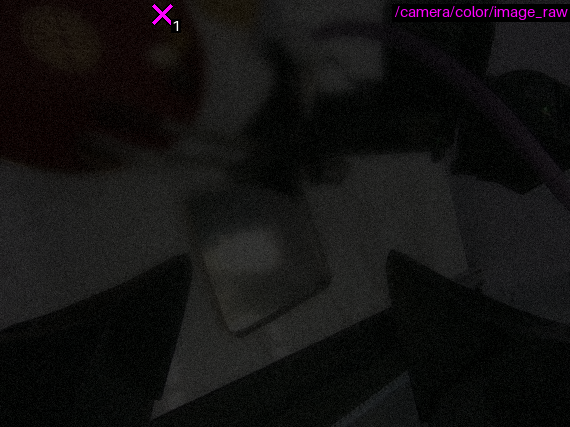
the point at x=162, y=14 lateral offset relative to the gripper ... left 15.5 cm
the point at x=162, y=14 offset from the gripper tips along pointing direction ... 38.0 cm
